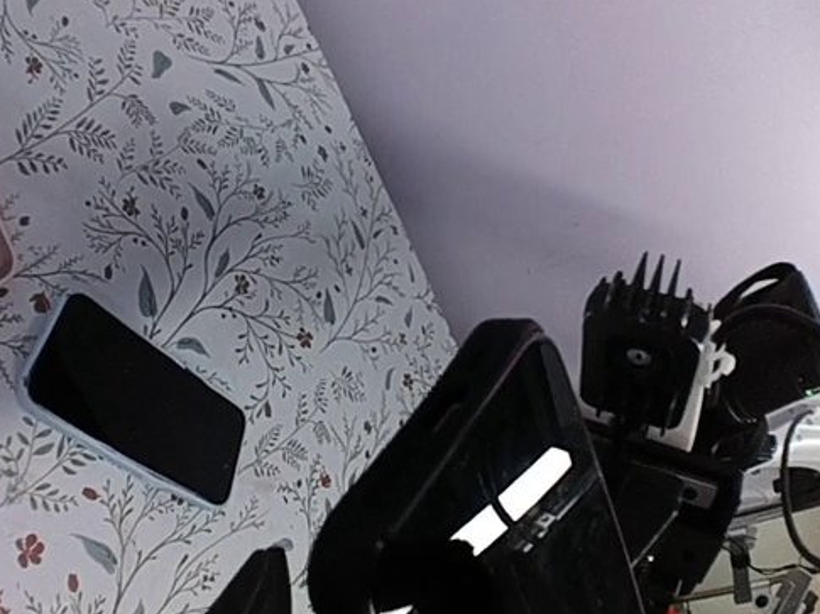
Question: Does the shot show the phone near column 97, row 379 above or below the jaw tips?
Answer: above

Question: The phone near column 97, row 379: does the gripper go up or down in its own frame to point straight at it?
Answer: down

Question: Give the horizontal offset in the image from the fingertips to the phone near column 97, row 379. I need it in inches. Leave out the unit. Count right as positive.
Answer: -6.1

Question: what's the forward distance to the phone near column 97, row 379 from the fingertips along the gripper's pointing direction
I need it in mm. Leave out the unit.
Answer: 167

